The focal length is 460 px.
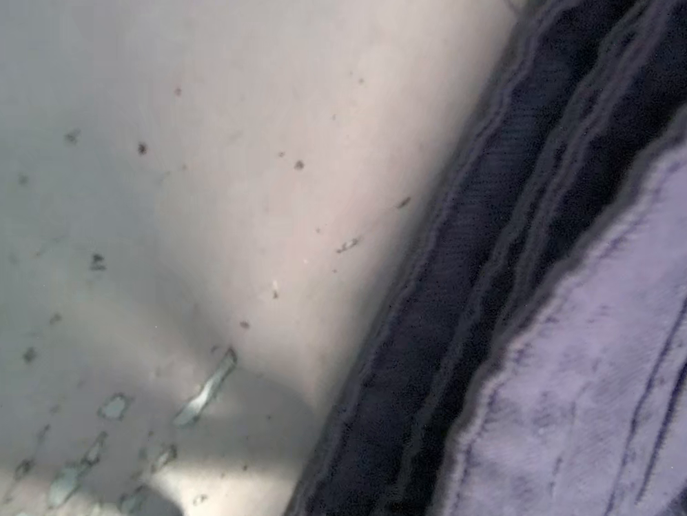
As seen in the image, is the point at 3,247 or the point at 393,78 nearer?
the point at 3,247

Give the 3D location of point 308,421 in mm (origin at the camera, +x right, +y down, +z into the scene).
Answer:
(-8, 33, 99)

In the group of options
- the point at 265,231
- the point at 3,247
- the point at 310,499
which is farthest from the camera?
the point at 310,499

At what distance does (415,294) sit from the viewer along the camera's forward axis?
97 millimetres

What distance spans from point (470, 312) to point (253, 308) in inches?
1.76

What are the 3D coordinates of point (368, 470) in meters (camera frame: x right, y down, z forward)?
(0.004, 0.043, 0.104)

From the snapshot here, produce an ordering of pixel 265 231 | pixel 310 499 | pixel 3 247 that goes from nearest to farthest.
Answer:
pixel 3 247
pixel 265 231
pixel 310 499

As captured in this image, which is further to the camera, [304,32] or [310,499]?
[310,499]

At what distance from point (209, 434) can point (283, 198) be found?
0.045 metres

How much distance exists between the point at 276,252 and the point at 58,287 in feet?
0.113

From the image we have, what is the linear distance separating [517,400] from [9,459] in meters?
0.083

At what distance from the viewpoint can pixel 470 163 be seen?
0.092m

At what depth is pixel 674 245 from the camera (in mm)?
86

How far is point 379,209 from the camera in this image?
0.287 ft

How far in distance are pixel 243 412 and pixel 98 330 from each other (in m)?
0.034

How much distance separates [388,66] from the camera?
78 mm

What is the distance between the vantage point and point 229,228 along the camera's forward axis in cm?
7.1

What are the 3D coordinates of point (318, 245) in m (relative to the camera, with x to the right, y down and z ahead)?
(-0.005, -0.002, 0.083)

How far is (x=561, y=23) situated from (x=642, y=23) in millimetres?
11

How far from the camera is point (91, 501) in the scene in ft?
0.247

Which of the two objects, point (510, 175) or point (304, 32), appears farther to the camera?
point (510, 175)

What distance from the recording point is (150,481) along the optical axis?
0.267 feet

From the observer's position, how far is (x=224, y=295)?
75mm
